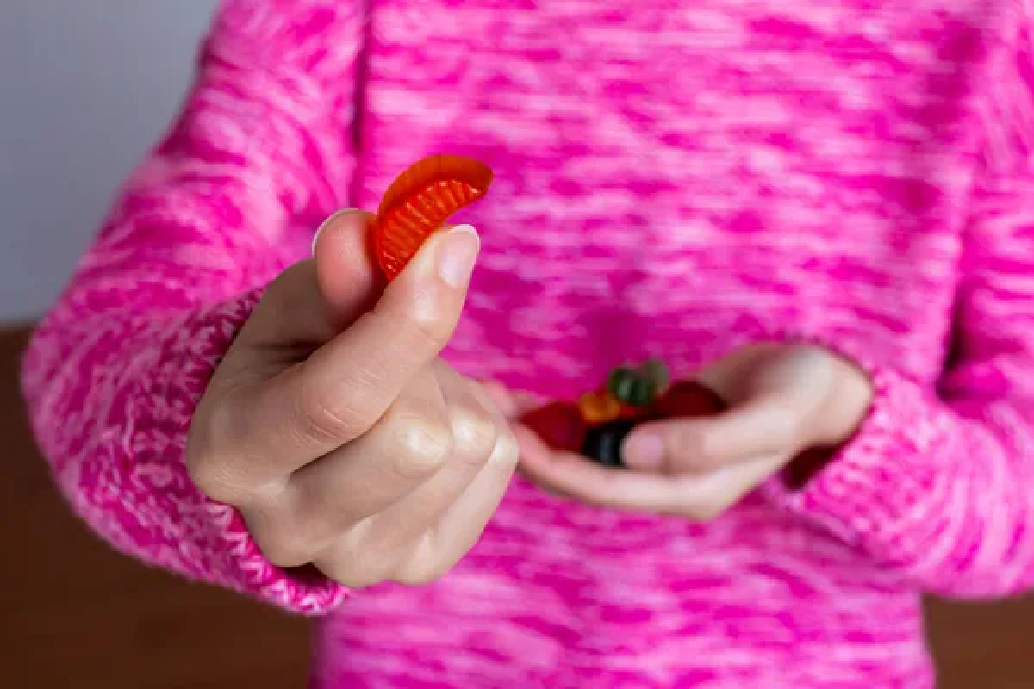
Question: Depth of the orange gummy candy near 424,205 from the viewer?
Answer: 369 mm

Question: Is the point at 1000,59 or the point at 152,467 the nearer one?
Answer: the point at 152,467

Question: depth of the point at 286,152
Answer: 550 mm

Question: Let me know whether the point at 411,333 is farther from the camera than 800 mm. Write 1 for yes and 0 for no.
Answer: 0

Question: Let me check the distance from the orange gummy candy near 424,205 to the point at 152,467.
Answer: 137 mm

Question: How far apart, point to point, are the point at 286,152 and the point at 1000,59?
Answer: 259 mm

